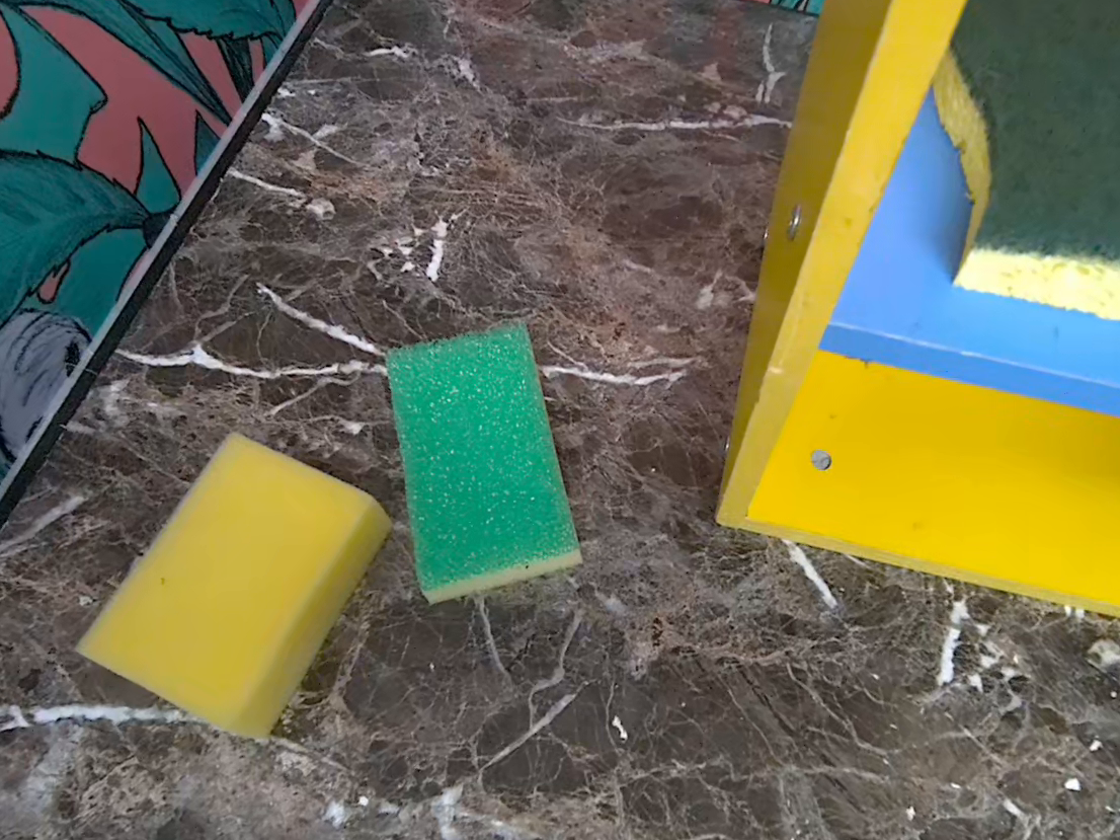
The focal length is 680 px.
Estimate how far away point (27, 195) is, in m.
0.34
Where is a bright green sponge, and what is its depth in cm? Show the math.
Location: (483, 461)
Opposite edges: (451, 339), (503, 585)
Apparent span = sqrt((503 - 451)^2 + (585 - 339)^2) = 251 px
Real span: about 11.6 cm
Depth = focal length * real span / apparent span = 680 * 11.6 / 251 = 31.4 cm
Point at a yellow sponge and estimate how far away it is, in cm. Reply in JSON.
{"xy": [238, 580], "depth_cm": 27.1}
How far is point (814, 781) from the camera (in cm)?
28.2
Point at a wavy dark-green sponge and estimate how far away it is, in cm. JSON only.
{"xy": [1099, 129], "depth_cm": 19.0}
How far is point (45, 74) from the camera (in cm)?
33.8
